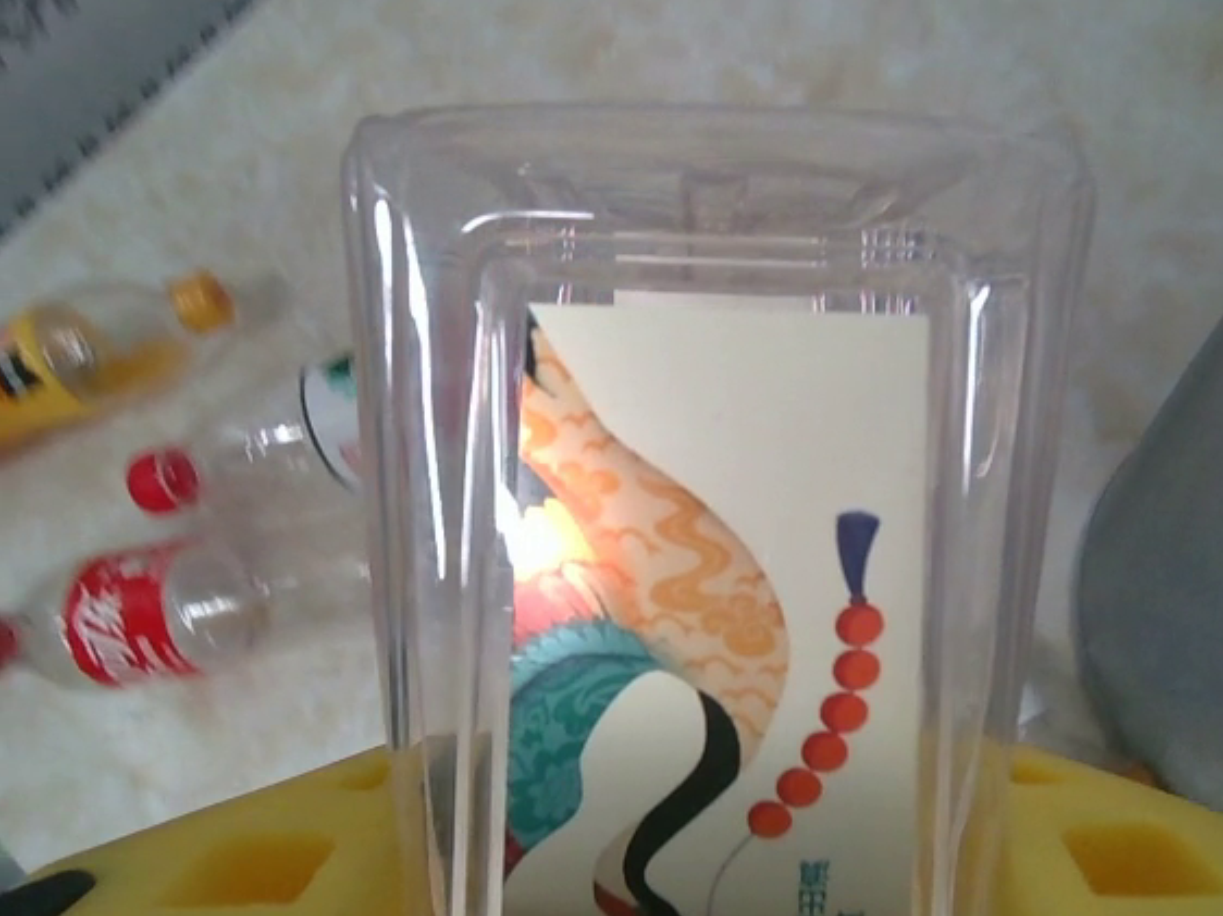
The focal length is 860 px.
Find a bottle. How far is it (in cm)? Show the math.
Pixel: (157, 610)
Endpoints: (115, 552), (136, 681)
Span in pixels = sqrt((136 - 115)^2 + (681 - 552)^2) = 131 px
Actual span: about 5.7 cm
Depth = focal length * actual span / span in pixels = 860 * 5.7 / 131 = 37.4 cm
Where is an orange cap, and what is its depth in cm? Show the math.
Pixel: (201, 299)
Endpoints: (191, 274), (213, 328)
Span in pixels = sqrt((213 - 191)^2 + (328 - 274)^2) = 58 px
Actual span: about 2.9 cm
Depth = focal length * actual span / span in pixels = 860 * 2.9 / 58 = 43.0 cm
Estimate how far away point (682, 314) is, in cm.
6.2
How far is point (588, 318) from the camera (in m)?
0.063
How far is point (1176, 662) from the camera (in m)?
0.275
